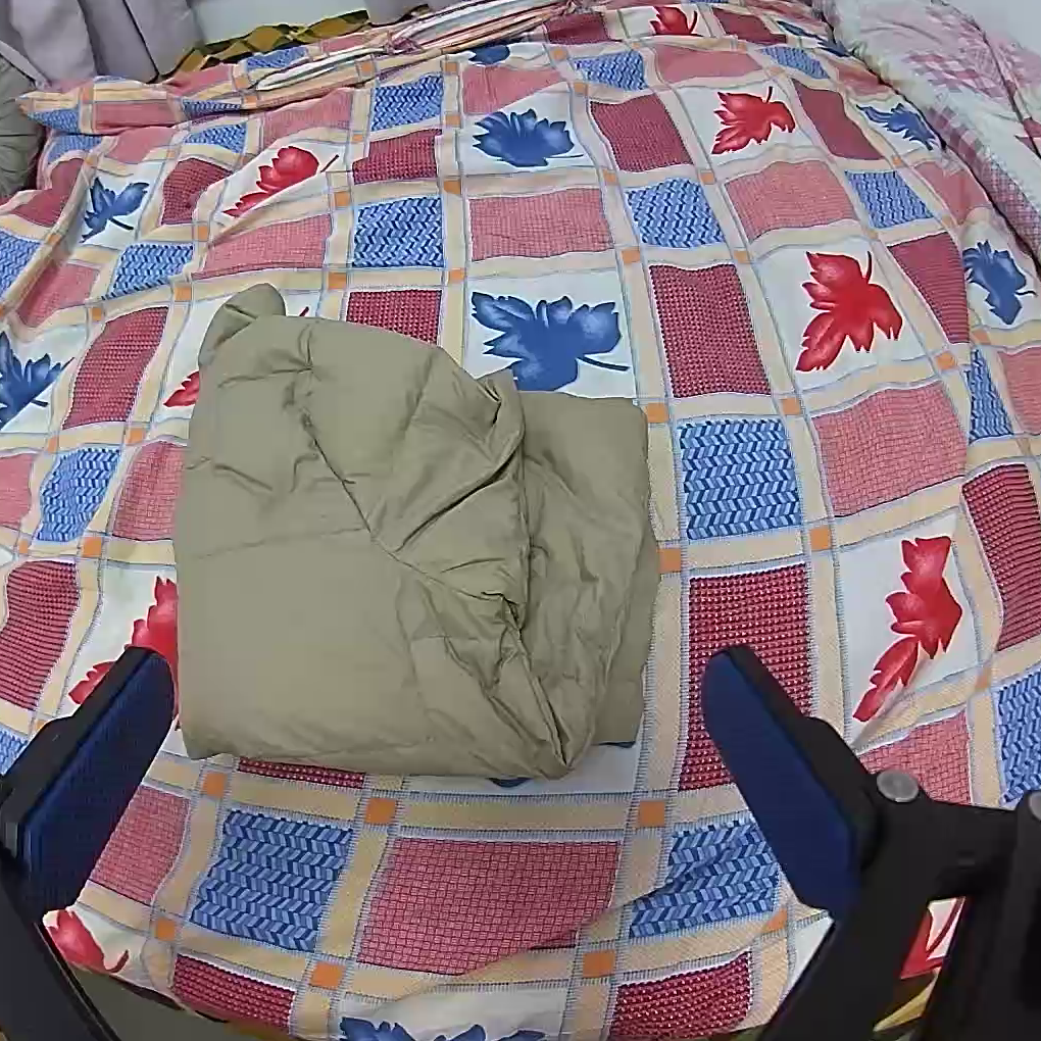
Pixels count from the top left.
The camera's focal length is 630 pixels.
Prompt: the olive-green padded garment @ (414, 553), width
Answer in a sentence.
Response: I'd estimate 12.8 inches.

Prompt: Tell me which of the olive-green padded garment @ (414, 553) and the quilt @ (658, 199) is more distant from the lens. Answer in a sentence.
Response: The quilt is the farther one.

